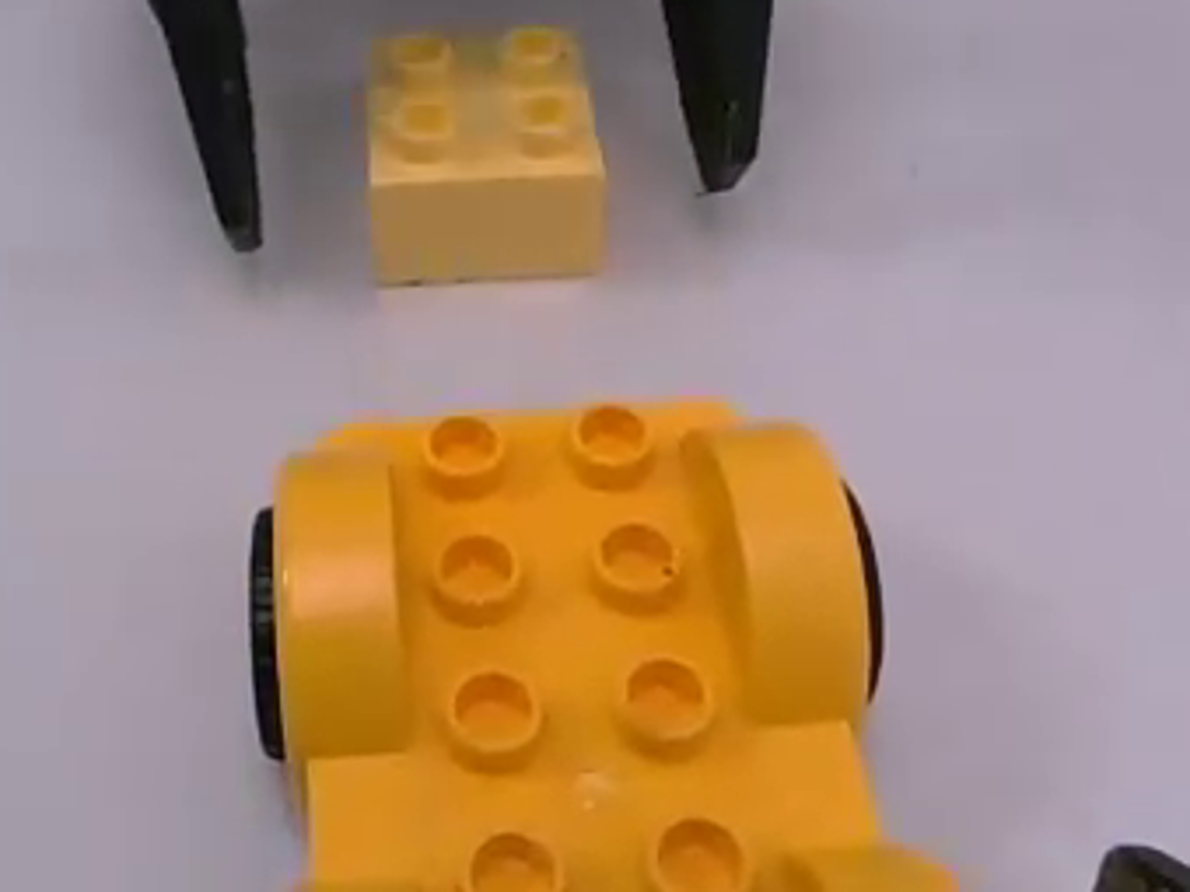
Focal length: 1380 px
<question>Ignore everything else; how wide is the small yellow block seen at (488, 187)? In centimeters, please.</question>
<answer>Roughly 3.1 centimeters.</answer>
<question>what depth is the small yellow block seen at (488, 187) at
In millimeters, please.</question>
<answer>Roughly 185 millimeters.</answer>
